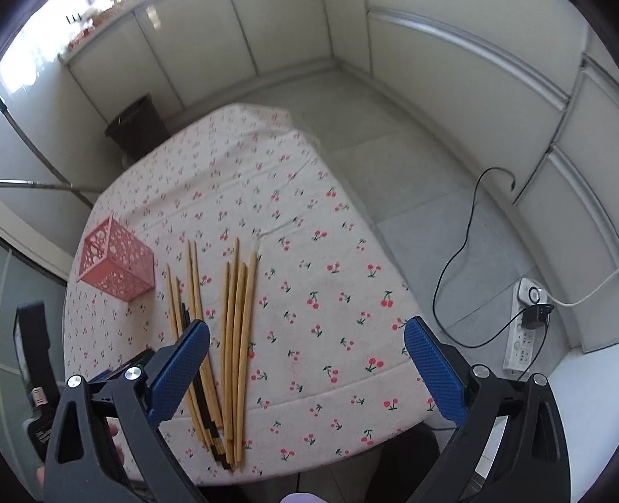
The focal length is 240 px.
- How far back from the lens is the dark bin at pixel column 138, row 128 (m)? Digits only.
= 0.70
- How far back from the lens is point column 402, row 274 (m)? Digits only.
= 0.50
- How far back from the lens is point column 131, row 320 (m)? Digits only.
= 0.27
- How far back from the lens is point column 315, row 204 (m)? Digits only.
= 0.30
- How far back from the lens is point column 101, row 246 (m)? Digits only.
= 0.26
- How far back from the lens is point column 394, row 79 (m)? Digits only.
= 0.67
